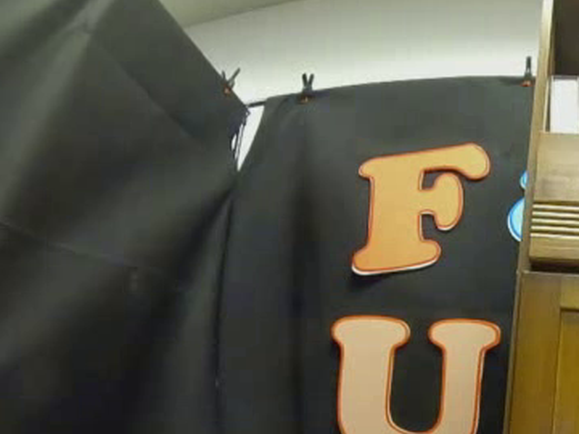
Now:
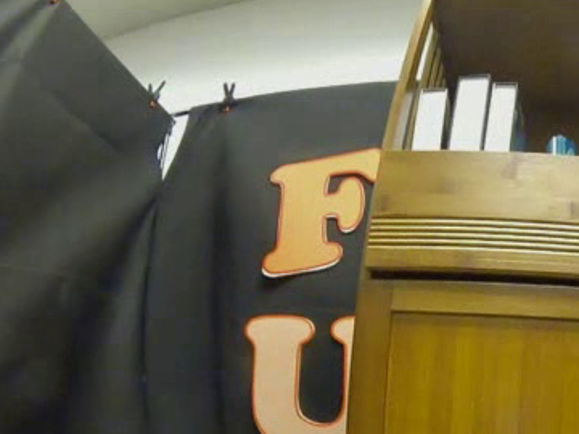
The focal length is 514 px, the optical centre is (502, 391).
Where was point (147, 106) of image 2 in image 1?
[221, 93]
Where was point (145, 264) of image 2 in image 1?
[221, 257]
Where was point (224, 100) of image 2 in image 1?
[302, 91]
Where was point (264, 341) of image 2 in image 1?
[352, 343]
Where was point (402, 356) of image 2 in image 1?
[574, 358]
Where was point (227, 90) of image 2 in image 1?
[306, 81]
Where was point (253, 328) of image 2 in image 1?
[340, 329]
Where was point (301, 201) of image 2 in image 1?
[393, 196]
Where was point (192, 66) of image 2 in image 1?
[262, 60]
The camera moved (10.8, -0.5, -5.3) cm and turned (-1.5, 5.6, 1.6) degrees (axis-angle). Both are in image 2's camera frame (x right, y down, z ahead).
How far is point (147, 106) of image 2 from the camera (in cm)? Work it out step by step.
Same point in image 1: (221, 93)
Lens distortion: too large to triangulate
Estimated depth ≈ 83.7 cm
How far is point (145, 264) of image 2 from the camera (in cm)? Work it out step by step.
Same point in image 1: (221, 257)
Lens distortion: too large to triangulate
Estimated depth ≈ 91.3 cm
